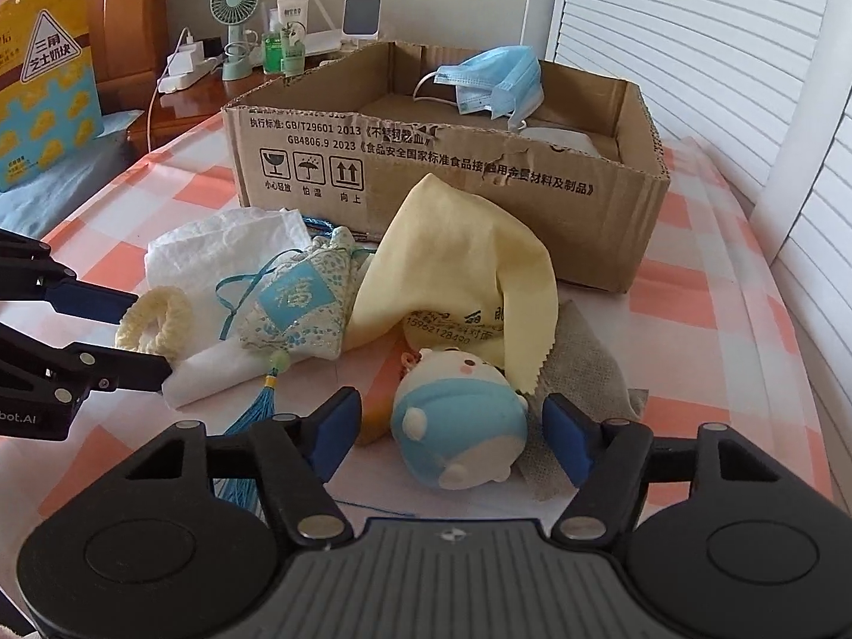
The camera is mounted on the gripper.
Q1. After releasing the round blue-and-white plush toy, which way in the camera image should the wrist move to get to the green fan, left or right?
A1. Left

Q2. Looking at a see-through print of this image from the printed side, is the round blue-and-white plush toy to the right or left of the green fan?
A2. Right

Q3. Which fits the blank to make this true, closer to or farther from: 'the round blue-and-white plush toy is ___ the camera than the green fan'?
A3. Closer to

